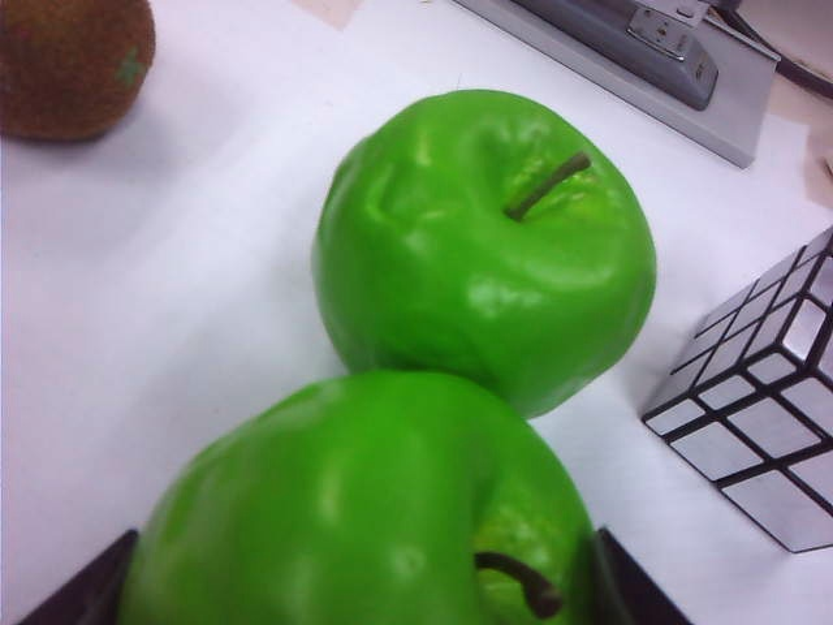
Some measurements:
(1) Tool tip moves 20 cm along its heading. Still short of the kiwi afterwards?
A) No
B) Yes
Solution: A
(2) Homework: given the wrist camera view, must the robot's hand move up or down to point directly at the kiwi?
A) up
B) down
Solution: A
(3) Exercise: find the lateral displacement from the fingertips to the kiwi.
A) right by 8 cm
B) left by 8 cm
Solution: B
